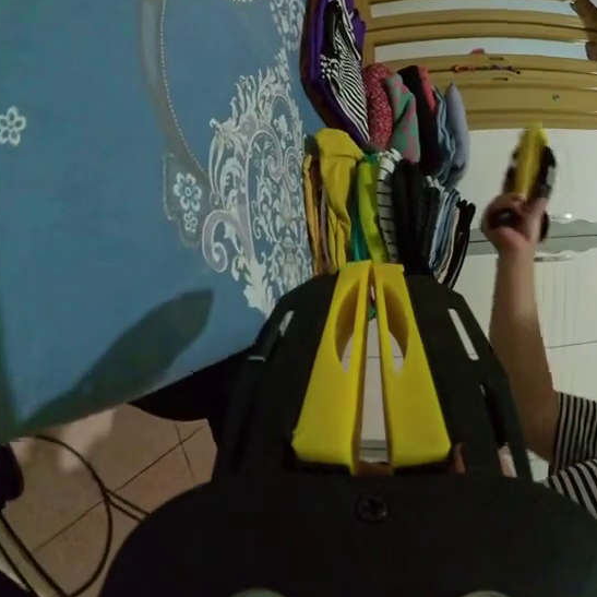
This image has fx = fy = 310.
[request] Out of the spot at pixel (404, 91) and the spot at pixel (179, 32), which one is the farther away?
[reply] The spot at pixel (404, 91)
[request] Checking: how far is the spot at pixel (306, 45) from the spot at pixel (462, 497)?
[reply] 78 centimeters
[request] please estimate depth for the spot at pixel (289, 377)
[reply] 8 centimeters
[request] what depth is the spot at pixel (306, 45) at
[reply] 55 centimeters
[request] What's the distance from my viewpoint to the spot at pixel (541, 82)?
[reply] 105 centimeters
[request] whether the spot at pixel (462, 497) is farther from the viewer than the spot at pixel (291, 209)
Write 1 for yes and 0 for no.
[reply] 0
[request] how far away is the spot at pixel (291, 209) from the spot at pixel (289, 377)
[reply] 50 centimeters
